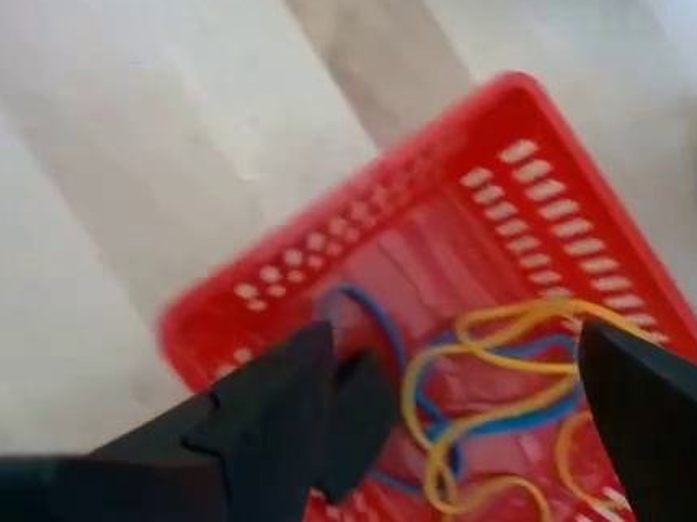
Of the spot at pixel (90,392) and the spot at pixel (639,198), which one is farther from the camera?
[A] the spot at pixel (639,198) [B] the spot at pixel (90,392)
A
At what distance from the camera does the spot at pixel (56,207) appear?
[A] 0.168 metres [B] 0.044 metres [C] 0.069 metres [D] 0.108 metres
A
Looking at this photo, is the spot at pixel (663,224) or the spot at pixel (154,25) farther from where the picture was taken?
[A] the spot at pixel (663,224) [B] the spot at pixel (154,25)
A
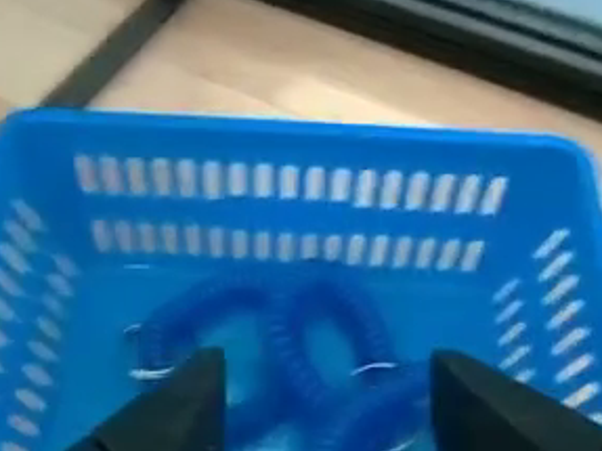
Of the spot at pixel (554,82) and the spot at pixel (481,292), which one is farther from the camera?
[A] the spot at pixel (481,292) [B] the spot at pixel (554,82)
B
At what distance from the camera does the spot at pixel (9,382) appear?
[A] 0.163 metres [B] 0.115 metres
A
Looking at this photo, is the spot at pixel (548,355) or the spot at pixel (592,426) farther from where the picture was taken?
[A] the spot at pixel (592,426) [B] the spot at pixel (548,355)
B
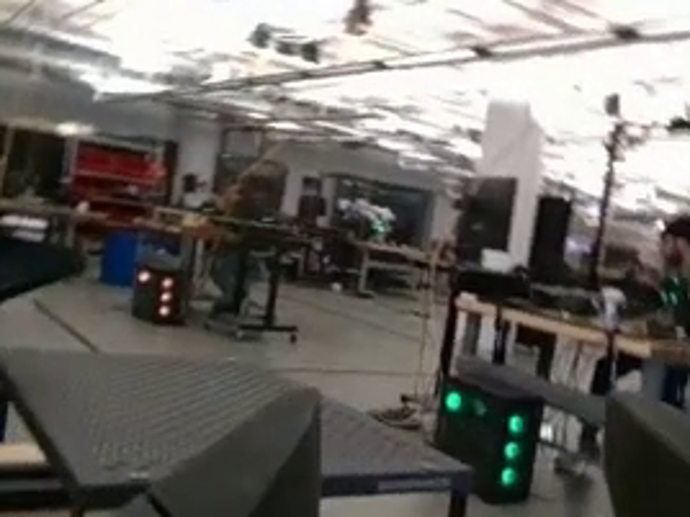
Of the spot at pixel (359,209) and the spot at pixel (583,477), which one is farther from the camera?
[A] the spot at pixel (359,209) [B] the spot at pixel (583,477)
A
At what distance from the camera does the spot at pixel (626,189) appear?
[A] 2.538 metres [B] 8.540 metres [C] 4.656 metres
C
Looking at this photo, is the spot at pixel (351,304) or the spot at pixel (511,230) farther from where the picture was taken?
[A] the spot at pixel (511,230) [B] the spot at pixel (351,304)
B
